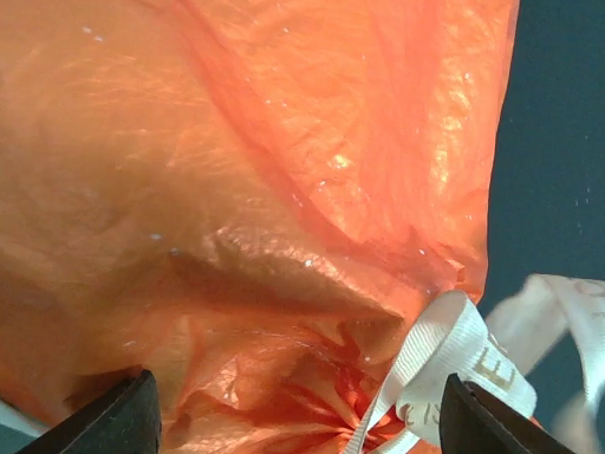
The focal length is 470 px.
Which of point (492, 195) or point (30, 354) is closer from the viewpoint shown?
point (30, 354)

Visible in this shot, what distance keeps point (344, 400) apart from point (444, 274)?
5.4 cm

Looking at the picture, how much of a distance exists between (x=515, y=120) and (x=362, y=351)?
31.1 cm

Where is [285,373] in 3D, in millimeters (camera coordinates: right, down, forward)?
(-4, 36, 114)

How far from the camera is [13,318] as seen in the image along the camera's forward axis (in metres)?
0.083

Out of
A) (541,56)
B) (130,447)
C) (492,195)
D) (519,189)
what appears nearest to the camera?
(130,447)

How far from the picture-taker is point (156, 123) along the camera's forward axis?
8.9cm

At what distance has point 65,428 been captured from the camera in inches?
2.64

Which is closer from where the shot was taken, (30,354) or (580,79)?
(30,354)

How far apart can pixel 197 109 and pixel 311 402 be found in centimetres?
7.5

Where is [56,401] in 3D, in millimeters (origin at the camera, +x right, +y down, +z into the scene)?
(-49, 34, 89)

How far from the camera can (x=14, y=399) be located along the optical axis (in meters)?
0.086

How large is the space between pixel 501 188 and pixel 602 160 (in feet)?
0.823

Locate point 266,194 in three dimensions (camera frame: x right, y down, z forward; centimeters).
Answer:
(-0.8, -0.7, 9.9)

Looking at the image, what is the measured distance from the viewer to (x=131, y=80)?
0.087 meters

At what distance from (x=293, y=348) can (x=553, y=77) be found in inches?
16.81

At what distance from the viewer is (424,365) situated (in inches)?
4.34

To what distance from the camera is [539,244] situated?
0.364m

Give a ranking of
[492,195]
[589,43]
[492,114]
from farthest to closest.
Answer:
1. [589,43]
2. [492,195]
3. [492,114]

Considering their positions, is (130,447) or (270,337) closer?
(130,447)

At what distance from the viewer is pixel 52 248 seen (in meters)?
0.083

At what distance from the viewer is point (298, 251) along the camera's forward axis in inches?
4.02

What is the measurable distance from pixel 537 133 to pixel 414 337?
33.9cm
